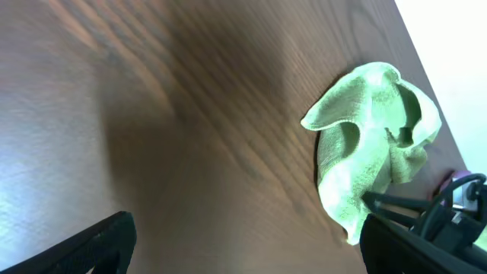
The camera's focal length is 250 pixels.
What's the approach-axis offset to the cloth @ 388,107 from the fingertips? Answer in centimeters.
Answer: 23.7
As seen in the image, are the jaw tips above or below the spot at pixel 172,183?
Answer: below
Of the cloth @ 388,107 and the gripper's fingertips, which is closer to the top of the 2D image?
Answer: the cloth @ 388,107
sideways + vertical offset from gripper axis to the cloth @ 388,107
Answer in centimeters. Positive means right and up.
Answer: [+18.8, -3.5]
